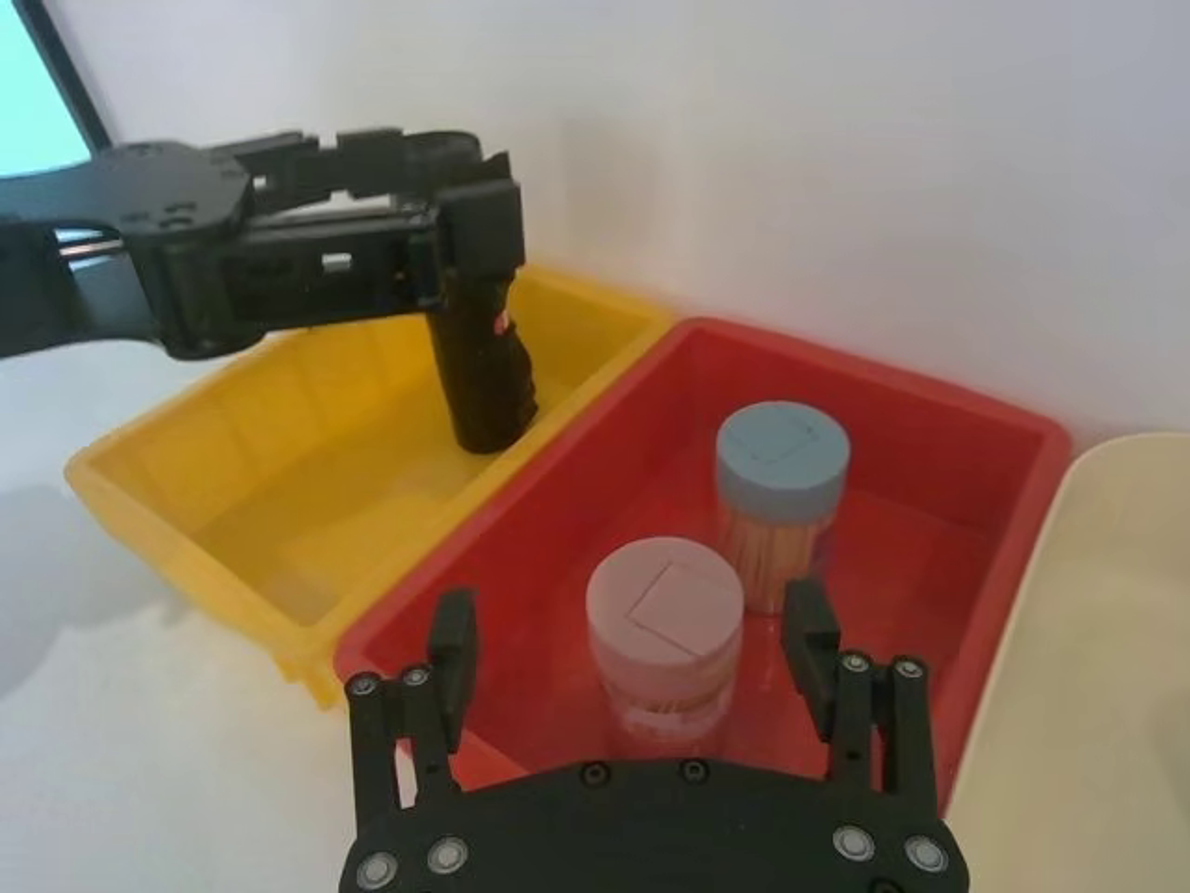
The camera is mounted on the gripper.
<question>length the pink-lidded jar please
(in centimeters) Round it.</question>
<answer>6cm</answer>
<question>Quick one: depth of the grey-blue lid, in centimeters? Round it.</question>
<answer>27cm</answer>
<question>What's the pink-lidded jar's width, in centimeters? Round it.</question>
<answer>5cm</answer>
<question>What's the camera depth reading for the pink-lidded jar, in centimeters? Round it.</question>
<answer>23cm</answer>
